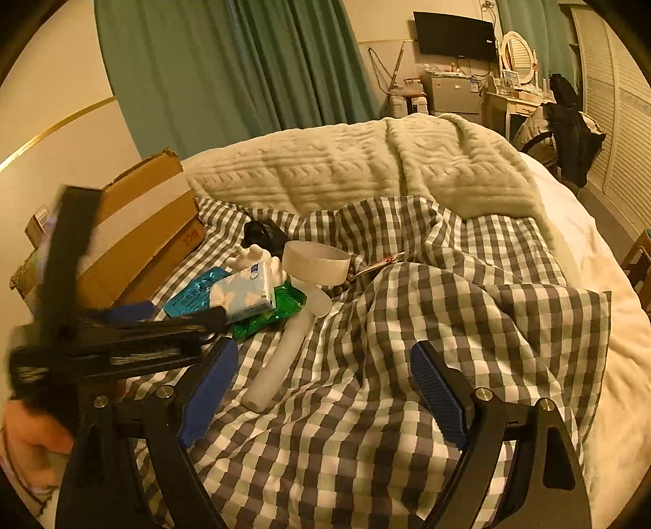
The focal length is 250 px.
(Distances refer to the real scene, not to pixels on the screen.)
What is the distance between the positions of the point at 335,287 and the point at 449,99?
188.5cm

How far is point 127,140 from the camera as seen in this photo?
67.7 cm

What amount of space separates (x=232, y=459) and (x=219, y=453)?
0.017m

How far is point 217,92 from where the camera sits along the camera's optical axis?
1.219 m

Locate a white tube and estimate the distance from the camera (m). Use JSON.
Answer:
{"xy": [281, 358], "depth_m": 0.214}

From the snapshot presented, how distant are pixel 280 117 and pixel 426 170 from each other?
2218 millimetres

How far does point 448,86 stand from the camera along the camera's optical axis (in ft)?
4.214

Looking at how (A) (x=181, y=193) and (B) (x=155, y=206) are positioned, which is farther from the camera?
(A) (x=181, y=193)

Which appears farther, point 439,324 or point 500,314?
point 439,324

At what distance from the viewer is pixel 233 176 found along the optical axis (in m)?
0.409

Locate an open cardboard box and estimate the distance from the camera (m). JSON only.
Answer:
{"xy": [143, 228], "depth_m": 0.238}

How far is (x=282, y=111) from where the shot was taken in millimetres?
1963

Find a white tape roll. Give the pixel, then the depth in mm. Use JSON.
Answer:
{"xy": [317, 261], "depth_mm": 268}

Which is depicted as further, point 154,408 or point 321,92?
point 321,92

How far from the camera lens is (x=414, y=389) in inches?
5.27

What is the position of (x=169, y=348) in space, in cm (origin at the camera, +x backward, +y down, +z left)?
(-11.4, 4.2, 8.5)

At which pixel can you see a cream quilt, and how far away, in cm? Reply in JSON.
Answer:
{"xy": [366, 163], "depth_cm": 34.2}

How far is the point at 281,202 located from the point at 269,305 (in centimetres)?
21.9

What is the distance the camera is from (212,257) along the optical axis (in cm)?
33.4

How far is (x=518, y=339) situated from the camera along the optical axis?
117 mm

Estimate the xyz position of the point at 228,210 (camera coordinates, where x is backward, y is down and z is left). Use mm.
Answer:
(-409, -109, 170)
